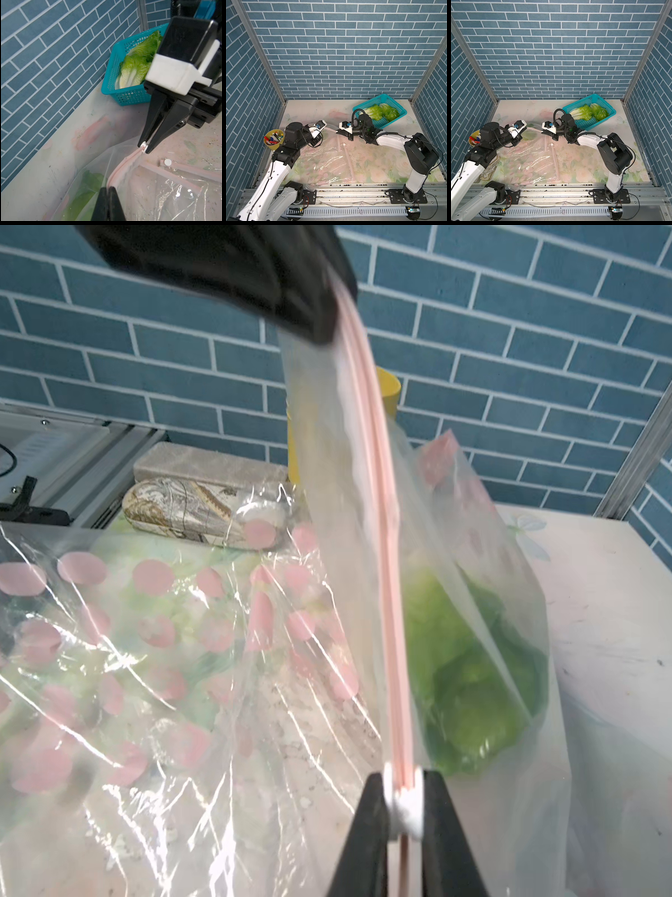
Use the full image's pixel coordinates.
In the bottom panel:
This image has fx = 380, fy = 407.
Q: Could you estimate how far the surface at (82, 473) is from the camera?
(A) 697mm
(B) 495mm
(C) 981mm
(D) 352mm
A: B
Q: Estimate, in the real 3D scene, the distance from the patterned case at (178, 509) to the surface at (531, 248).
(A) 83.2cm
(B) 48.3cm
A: B
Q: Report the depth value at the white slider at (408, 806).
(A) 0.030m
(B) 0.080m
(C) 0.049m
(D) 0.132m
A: B
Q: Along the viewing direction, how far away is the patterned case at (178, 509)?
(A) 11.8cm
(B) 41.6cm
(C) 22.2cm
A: B
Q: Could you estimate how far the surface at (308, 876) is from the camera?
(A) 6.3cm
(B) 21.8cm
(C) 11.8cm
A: B
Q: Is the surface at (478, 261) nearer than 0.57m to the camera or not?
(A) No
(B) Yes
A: B
